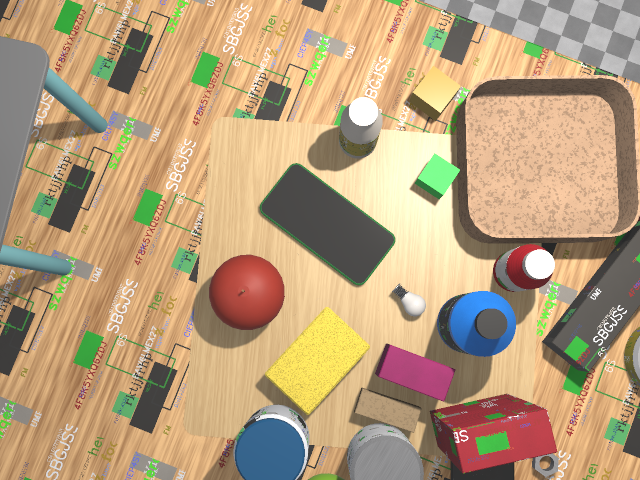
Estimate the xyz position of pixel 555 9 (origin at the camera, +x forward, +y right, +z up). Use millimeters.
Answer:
(1808, 517, 506)

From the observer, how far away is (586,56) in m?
1.797

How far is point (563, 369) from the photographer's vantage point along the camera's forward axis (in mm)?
942

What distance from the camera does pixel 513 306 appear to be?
949 millimetres

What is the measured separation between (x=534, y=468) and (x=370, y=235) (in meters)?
0.318

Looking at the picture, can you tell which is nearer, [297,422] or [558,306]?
[297,422]

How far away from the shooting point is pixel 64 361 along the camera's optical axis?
3.098 feet

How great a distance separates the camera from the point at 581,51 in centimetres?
179.8

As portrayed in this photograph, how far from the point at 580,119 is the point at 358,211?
0.929 ft

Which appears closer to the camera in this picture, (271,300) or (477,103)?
(271,300)

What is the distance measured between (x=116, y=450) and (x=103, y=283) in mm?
190

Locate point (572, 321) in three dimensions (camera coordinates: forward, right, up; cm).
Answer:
(90.6, 27.8, -9.0)

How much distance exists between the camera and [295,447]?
0.812 metres

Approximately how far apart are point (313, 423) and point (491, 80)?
0.433 meters

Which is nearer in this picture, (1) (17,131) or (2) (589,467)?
(1) (17,131)

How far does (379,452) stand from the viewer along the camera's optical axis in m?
0.825

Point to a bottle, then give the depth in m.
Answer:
(477, 323), 0.802 m

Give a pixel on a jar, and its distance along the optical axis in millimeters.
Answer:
(272, 445), 812 millimeters

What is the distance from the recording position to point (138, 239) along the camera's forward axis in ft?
3.143
